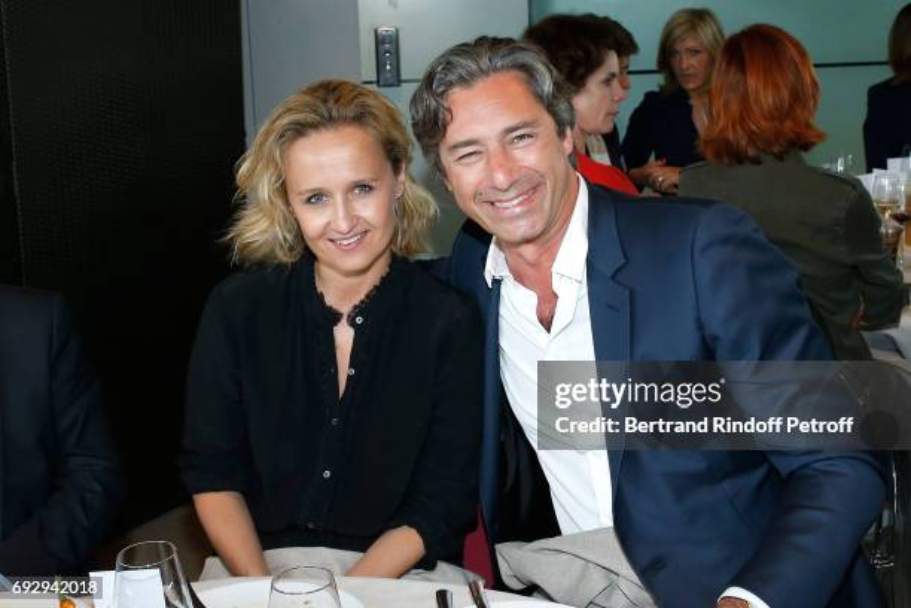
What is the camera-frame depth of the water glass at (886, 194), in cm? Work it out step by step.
Opposite edges: (888, 170), (893, 220)
Physical span across the line of sight: about 15.7 cm
Apparent span = sqrt((893 - 888)^2 + (220 - 170)^2) = 50 px
Focal length: about 1100 px
Depth = focal length * physical span / apparent span = 1100 * 15.7 / 50 = 345.4 cm
